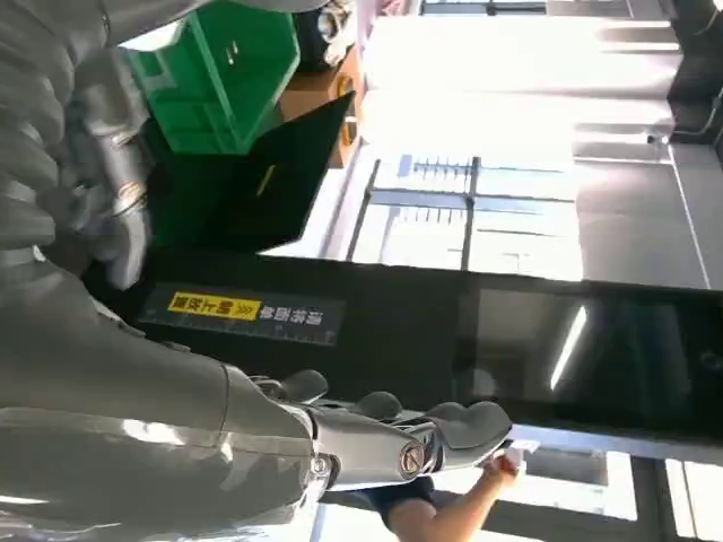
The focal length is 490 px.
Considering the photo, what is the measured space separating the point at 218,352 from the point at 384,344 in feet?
0.51

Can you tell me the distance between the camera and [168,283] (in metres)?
0.52

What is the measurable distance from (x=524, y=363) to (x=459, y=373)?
58 millimetres

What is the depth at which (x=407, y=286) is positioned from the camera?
471 millimetres

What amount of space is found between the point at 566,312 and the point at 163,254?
42.4 cm

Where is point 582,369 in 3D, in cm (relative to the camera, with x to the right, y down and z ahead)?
(18.9, 8.4, 40.8)

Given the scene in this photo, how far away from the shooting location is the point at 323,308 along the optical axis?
46.8 centimetres

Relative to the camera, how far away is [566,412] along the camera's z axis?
390mm

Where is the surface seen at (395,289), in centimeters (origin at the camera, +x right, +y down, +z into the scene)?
(3.4, 1.8, 47.1)

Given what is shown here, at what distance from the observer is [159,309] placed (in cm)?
49.9

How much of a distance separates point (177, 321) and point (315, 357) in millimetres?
150

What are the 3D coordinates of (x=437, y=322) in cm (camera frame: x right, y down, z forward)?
(7.0, 4.7, 44.4)

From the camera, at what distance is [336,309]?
465mm

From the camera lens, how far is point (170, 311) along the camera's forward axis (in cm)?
49.6

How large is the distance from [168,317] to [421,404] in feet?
0.87

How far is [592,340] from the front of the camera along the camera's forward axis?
0.42 m

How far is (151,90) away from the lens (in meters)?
0.68
